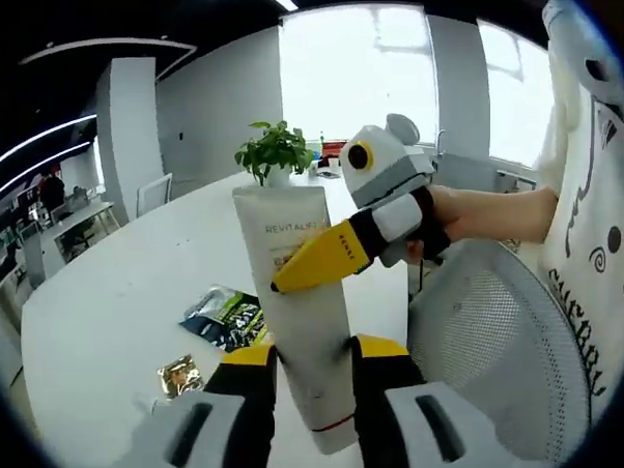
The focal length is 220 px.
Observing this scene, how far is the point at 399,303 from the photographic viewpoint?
1.083 feet

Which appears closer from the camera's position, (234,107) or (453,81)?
(453,81)

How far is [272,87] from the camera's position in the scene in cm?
219.4

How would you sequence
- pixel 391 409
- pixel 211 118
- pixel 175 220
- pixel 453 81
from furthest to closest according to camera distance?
1. pixel 211 118
2. pixel 453 81
3. pixel 175 220
4. pixel 391 409

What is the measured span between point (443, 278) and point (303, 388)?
26.2 centimetres

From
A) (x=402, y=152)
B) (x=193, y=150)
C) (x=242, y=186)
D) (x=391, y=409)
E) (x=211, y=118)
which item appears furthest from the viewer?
(x=193, y=150)

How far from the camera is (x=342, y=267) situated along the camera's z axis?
10.6 cm

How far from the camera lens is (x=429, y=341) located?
237 millimetres

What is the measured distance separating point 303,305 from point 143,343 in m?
0.348

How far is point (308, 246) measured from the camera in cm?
10.4

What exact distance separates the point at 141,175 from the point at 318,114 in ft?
7.686

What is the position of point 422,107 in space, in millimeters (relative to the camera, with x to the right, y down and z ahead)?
(1186, -1376, 1846)

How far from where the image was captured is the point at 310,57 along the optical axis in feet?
6.338

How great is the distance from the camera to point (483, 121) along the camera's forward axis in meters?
1.546

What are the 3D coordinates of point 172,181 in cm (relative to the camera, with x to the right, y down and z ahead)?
(-241.6, -91.9, 315.8)

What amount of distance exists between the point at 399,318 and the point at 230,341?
259 mm

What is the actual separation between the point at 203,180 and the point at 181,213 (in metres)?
2.532

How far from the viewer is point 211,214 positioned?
77.7 centimetres

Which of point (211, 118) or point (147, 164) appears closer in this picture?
point (147, 164)

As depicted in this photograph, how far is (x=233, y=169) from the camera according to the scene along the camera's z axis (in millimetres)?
2785

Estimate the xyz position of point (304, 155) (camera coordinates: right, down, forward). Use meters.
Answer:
(-0.038, -0.378, 1.010)

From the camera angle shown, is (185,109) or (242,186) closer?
(242,186)

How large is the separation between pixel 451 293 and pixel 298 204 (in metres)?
0.250
